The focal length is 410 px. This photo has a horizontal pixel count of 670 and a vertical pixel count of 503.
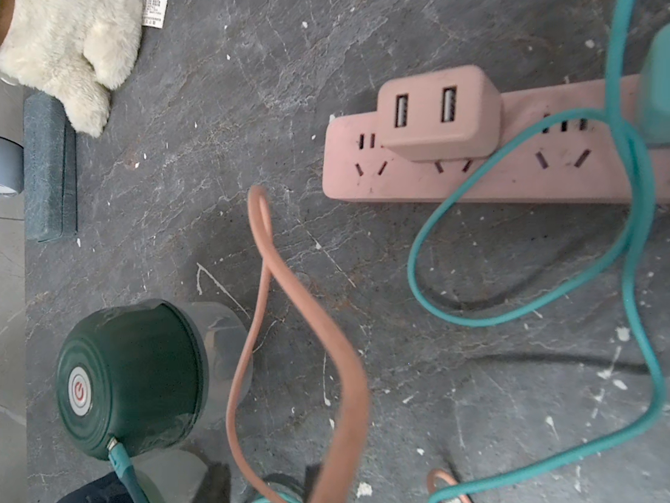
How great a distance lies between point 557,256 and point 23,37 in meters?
0.411

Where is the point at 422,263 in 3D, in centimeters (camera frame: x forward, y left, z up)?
(24.2, -4.7, -0.7)

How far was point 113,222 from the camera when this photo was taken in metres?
0.389

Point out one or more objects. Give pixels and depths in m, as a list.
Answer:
- table (531, 389): 0.215 m

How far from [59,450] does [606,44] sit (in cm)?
58.3

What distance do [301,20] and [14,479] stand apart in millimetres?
672

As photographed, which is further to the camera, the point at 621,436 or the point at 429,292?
the point at 429,292

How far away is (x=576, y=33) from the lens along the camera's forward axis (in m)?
0.211

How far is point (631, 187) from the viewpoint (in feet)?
0.549

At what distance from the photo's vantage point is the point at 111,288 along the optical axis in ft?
1.273

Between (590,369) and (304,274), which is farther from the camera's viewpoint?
(304,274)

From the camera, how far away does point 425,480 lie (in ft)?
0.780

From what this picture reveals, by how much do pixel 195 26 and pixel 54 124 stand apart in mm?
207

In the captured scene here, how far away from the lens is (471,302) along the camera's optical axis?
229 millimetres

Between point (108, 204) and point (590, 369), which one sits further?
point (108, 204)

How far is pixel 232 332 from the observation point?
28.2 cm

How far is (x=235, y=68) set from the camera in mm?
314

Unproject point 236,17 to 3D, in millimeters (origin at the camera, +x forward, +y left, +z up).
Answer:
(315, 80, 173)
